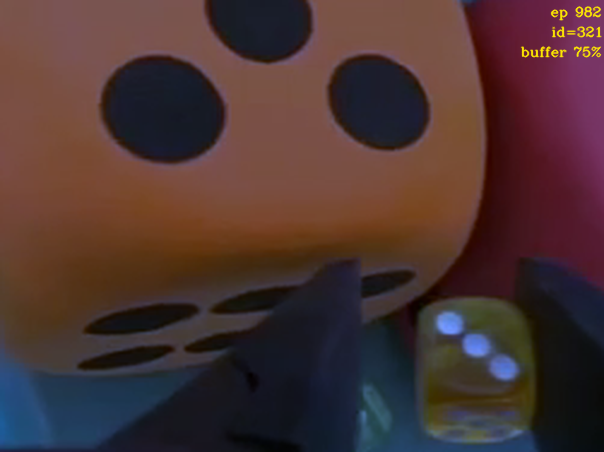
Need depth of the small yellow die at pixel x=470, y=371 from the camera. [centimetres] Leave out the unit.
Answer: 10.2
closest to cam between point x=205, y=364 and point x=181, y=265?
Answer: point x=181, y=265
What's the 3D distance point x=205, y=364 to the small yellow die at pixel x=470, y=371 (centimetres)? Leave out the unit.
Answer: 8.0
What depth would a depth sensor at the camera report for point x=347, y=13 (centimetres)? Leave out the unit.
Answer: 11.5
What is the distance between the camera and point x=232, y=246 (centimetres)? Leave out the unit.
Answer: 10.7
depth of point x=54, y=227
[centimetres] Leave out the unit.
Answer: 10.3
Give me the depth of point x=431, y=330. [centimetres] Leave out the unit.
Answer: 10.6
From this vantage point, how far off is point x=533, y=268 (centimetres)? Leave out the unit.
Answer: 10.0
